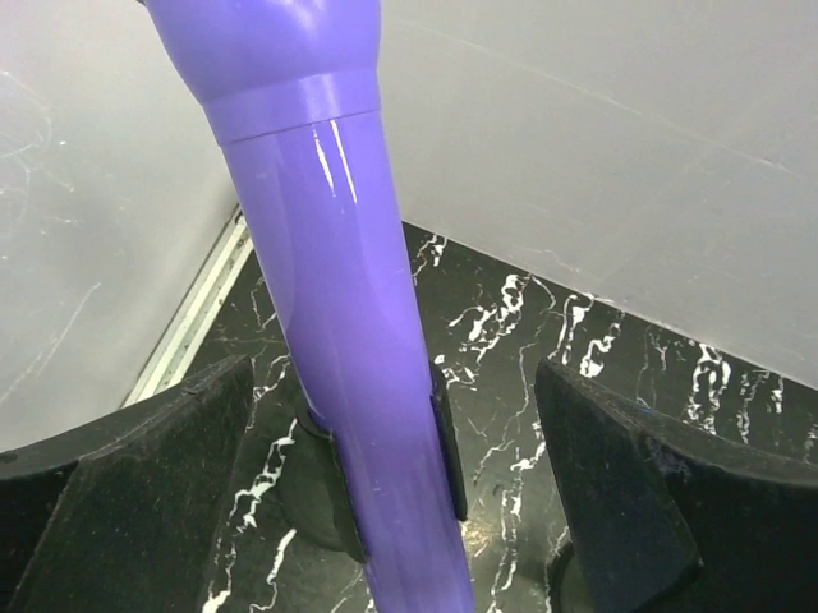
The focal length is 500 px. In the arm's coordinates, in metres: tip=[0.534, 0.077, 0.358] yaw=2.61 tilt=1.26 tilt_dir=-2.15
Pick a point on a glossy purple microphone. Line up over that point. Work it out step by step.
Glossy purple microphone: at (279, 70)
Spot straight below the gripper: (393, 371)
Error right in the picture ≈ -0.034 m
Error up in the picture ≈ 0.031 m
Picture right, in the arm's axes = (cos(yaw), sin(yaw)) = (cos(2.61), sin(2.61)) = (-0.862, 0.507)
Picture up, in the arm's axes = (-sin(yaw), cos(yaw)) = (-0.507, -0.862)
Move = error right × picture right + error up × picture up = -0.034 × (-0.862, 0.507) + 0.031 × (-0.507, -0.862) = (0.014, -0.044) m
New position = tip + move = (0.534, 0.077) + (0.014, -0.044) = (0.548, 0.033) m
Length of the move = √(0.014² + (-0.044)²) = 0.046 m
Lined up to begin with (within 0.02 m)? 0.046 ≥ 0.02, so no
